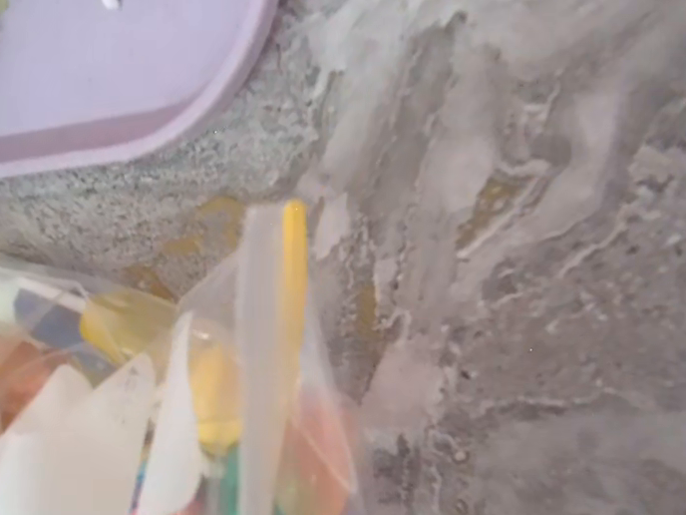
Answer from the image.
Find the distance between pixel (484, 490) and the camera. Approx. 12.9 centimeters
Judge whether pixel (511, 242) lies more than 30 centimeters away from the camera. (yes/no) No
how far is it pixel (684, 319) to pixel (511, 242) Approx. 2.9 centimeters
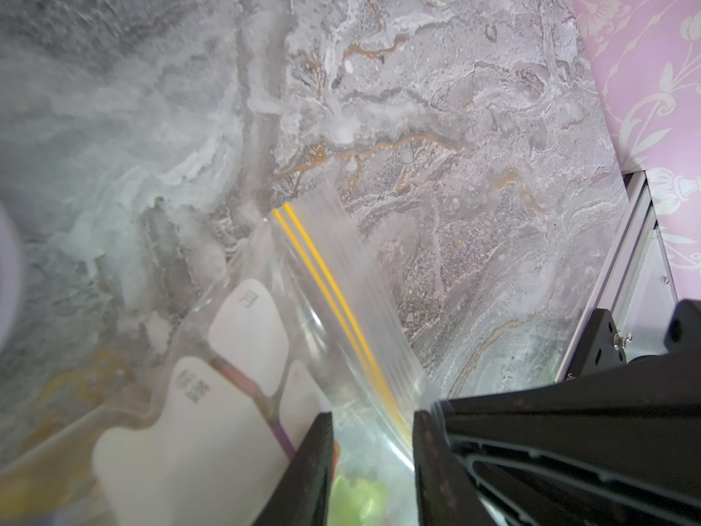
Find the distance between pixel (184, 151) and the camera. Approx. 10.2 centimeters
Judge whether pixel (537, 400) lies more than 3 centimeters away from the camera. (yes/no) Yes
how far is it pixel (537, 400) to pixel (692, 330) Approx. 5.7 centimeters
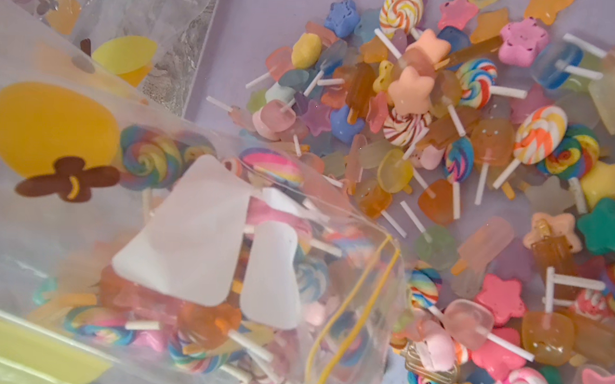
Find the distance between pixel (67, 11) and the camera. Approx. 30.3 centimeters
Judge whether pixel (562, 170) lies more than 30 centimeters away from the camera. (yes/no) No
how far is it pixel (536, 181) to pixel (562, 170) Approx. 1.3 centimeters
